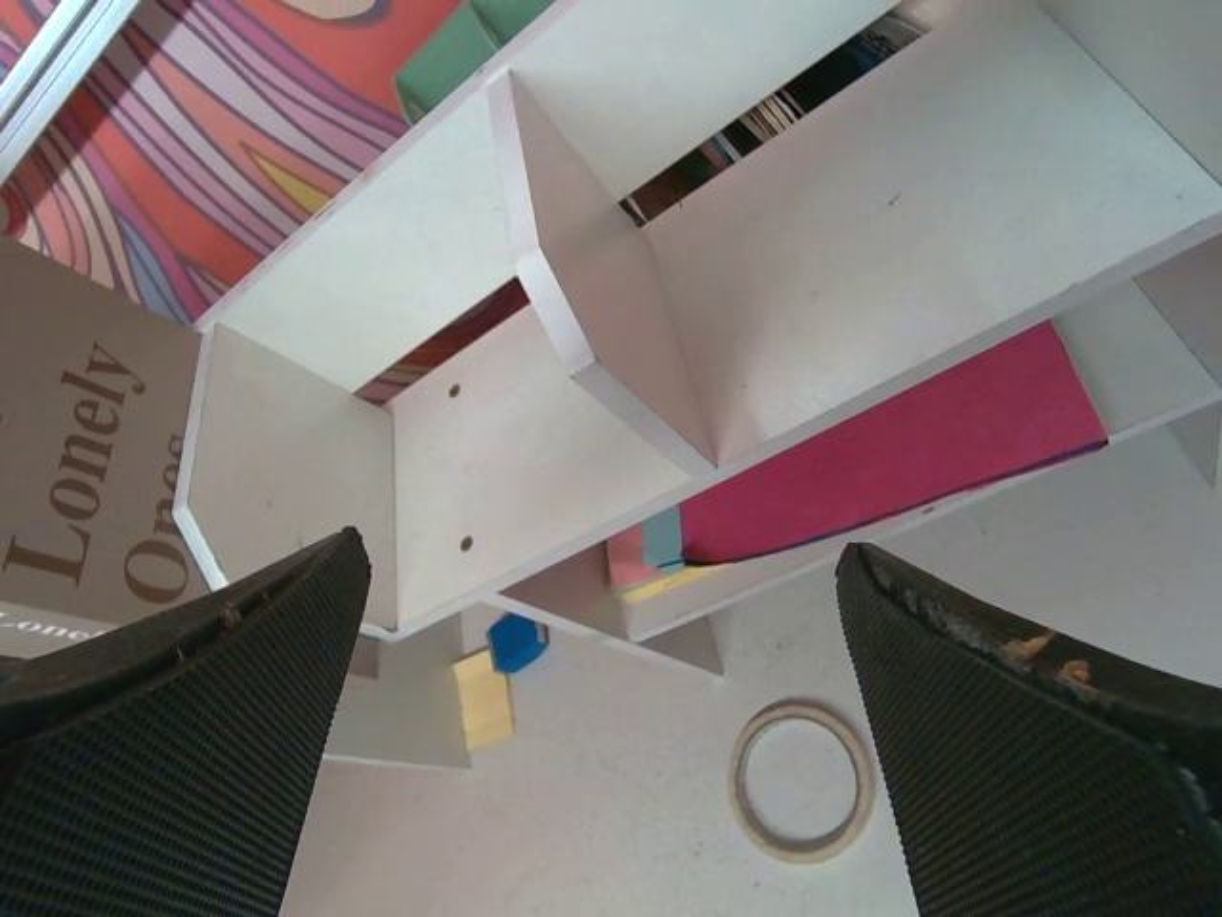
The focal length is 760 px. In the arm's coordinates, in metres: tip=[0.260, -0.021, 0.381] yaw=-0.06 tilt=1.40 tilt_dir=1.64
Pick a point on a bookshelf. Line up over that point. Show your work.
Bookshelf: at (986, 190)
Where the gripper would land: (837, 676)
Error right in the image ≈ 0.080 m
Error up in the image ≈ 0.164 m
Image right, in the arm's axes = (cos(yaw), sin(yaw)) = (cos(-0.06), sin(-0.06)) = (0.998, -0.060)
Image up, in the arm's axes = (-sin(yaw), cos(yaw)) = (0.060, 0.998)
Move = error right * image right + error up * image up = 0.080 * (0.998, -0.060) + 0.164 * (0.060, 0.998) = (0.090, 0.159) m
Target = tip + move = (0.260, -0.021) + (0.090, 0.159) = (0.350, 0.138) m
Distance to move = sqrt(0.090^2 + 0.159^2) = 0.183 m
Lined up before the move (within 0.02 m)? 0.183 >= 0.02, so no
